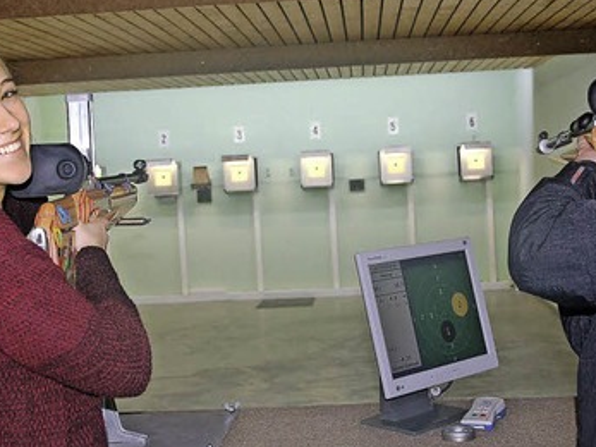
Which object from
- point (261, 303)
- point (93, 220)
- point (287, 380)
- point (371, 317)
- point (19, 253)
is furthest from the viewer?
point (261, 303)

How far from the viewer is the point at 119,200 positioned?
1631mm

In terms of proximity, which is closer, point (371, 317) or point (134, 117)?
point (371, 317)

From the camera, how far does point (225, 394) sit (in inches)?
205

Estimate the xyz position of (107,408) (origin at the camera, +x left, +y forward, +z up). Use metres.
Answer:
(0.46, 2.02, -0.44)

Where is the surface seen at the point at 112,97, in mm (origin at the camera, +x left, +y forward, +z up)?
(1878, 8596, 1280)

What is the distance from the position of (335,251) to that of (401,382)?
620 centimetres

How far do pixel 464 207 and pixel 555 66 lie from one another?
6.15 feet

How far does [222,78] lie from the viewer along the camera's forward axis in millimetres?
6512

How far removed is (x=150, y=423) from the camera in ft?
7.02

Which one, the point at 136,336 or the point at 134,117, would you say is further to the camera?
the point at 134,117

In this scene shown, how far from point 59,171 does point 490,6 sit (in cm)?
306

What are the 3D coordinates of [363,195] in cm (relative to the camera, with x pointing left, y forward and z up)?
(-65, 829, 28)

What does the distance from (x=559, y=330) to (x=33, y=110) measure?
17.7ft

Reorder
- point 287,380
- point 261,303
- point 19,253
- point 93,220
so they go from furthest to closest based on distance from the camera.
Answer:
point 261,303, point 287,380, point 93,220, point 19,253

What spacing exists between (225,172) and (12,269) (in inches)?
287

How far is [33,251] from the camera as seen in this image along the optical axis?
110 cm

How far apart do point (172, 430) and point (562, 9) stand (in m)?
3.14

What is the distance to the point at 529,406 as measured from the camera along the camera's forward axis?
2.16m

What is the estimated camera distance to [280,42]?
16.2ft

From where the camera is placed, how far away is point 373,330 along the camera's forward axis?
1.97m

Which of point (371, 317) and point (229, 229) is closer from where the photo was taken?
point (371, 317)

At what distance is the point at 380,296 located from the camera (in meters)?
2.03
